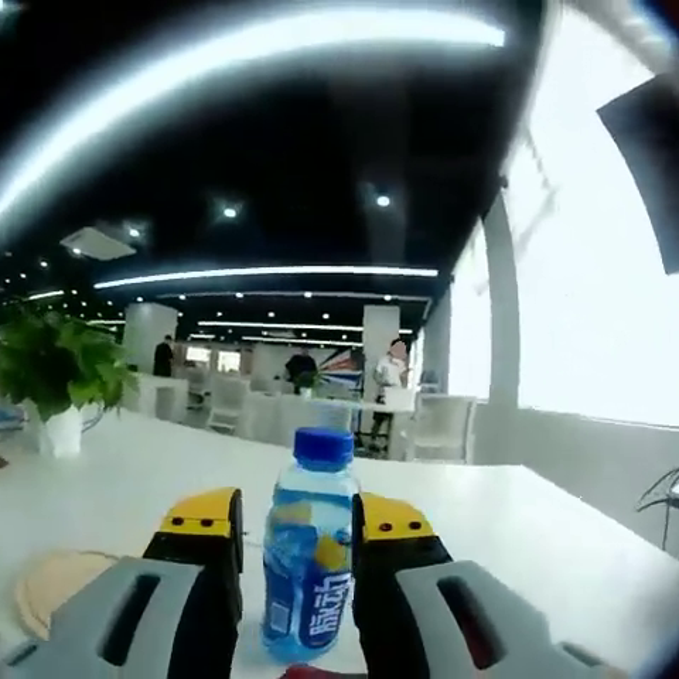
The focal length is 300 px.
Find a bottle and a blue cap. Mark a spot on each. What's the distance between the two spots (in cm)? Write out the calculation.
Bottle: at (309, 519), depth ~ 16.5 cm
Blue cap: at (321, 449), depth ~ 17.9 cm
Difference in the image plane ~ 4.5 cm
Depth difference = 17.9 - 16.5 = 1.4 cm
Total distance = sqrt(difference in the image plane**2 + depth difference**2) = sqrt(4.5**2 + 1.4**2) = 4.7 cm
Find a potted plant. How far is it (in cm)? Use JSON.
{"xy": [54, 367], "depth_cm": 42.6}
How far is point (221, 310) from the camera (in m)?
5.321
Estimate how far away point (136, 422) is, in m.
1.041
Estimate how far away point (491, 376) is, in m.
2.158
